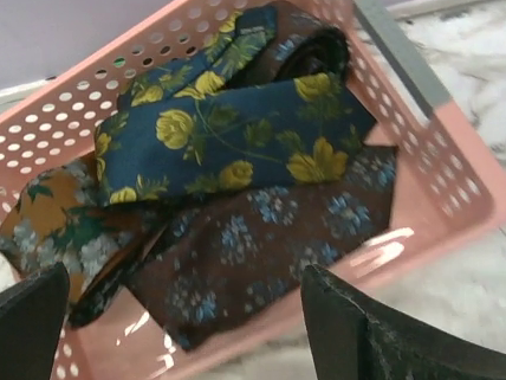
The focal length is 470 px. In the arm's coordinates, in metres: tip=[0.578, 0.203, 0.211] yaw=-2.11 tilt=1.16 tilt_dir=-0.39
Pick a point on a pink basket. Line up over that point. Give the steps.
Pink basket: at (454, 194)
Spot straight below the gripper: (274, 308)
Error right in the picture ≈ 0.110 m
Error up in the picture ≈ 0.056 m
Picture right, in the arm's axes = (cos(yaw), sin(yaw)) = (cos(-2.11), sin(-2.11)) = (-0.513, -0.858)
Picture up, in the arm's axes = (-sin(yaw), cos(yaw)) = (0.858, -0.513)
Move = error right · picture right + error up · picture up = 0.110 · (-0.513, -0.858) + 0.056 · (0.858, -0.513) = (-0.008, -0.123) m
New position = tip + move = (0.578, 0.203) + (-0.008, -0.123) = (0.570, 0.080) m
Distance to move = √((-0.008)² + (-0.123)²) = 0.123 m
Lined up already (within 0.02 m)? 0.123 ≥ 0.02, so no
